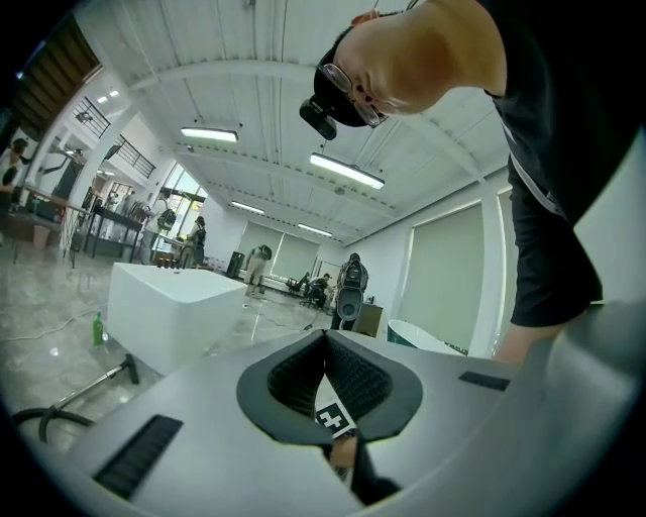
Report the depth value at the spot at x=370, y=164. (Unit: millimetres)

Looks like 2253 mm.

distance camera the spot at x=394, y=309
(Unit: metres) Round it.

Looks like 2.82 m.

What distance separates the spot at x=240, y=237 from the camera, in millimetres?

The spot at x=240, y=237 sits about 5082 mm away.

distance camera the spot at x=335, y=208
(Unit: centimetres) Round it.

412 cm from the camera.

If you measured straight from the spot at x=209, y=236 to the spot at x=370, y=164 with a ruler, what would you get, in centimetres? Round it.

Roughly 574 cm in a straight line.

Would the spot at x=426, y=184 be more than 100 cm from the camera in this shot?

Yes.

